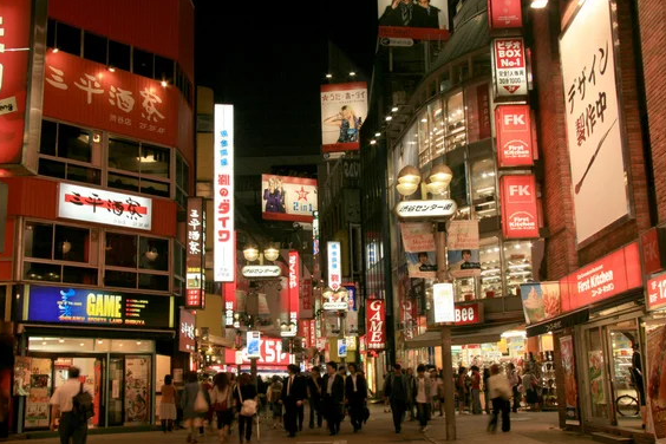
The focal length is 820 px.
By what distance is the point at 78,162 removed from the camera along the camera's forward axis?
24504 mm

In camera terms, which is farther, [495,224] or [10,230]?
[495,224]

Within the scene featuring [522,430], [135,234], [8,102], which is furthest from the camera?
[135,234]

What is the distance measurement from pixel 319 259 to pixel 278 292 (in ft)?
31.4

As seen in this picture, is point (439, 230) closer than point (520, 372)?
Yes

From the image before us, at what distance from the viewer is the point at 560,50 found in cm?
1944

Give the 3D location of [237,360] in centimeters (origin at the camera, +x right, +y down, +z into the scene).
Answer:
(-393, 573, 3370)

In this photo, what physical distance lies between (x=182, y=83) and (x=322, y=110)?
1200 inches

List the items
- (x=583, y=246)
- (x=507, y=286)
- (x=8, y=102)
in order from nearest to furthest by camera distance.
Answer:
1. (x=8, y=102)
2. (x=583, y=246)
3. (x=507, y=286)

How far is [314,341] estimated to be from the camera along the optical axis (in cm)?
7203

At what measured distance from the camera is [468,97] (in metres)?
35.0

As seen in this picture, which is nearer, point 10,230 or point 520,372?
point 10,230

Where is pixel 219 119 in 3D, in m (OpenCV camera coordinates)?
(-4.73, -4.24, 33.87)

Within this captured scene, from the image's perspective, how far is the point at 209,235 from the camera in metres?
35.7

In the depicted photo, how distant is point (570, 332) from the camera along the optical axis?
19.2 meters

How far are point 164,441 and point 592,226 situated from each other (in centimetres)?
1194

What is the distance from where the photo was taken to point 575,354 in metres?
18.8

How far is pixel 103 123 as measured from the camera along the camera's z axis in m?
25.2

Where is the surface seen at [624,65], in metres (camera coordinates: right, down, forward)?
(5.43, -2.92, 15.30)

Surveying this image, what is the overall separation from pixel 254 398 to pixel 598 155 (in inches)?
391

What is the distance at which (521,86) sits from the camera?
68.8 ft

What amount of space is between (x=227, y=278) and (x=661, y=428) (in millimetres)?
21179

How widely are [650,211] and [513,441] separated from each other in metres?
5.78
